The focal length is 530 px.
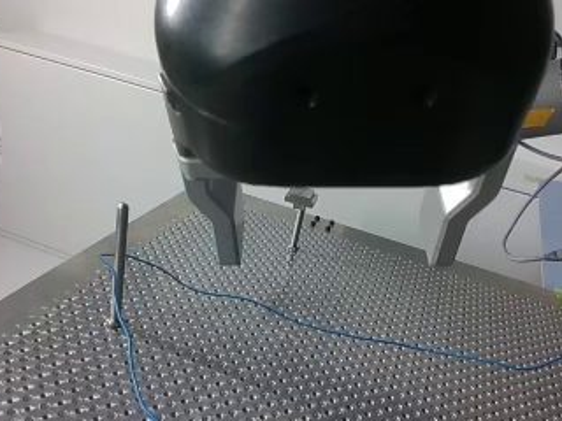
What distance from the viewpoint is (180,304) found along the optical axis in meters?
0.694

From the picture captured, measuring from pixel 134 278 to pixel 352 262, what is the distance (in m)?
0.354

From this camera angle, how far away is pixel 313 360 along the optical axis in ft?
2.097

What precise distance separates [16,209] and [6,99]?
1.281ft

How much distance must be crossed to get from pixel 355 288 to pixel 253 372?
26.4cm

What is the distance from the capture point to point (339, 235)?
0.969m

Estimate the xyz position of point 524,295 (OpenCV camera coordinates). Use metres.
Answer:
(0.412, 0.144, 0.892)

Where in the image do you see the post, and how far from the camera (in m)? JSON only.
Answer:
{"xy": [122, 264], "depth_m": 0.604}

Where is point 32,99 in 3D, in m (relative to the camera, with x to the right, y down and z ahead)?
(-0.782, -0.350, 1.723)

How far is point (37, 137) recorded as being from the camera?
1769 millimetres

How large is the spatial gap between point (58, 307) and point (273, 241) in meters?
0.366

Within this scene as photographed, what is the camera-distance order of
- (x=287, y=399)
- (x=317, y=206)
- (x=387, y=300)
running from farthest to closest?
(x=317, y=206), (x=387, y=300), (x=287, y=399)

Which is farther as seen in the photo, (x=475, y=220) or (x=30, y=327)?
(x=475, y=220)

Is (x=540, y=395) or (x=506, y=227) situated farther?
(x=506, y=227)

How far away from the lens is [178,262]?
2.576 feet

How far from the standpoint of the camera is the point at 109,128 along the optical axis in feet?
5.454

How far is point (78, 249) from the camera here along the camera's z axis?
188.9cm

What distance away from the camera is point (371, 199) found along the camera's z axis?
1.454 metres

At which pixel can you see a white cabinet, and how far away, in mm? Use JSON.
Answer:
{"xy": [67, 165], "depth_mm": 1769}
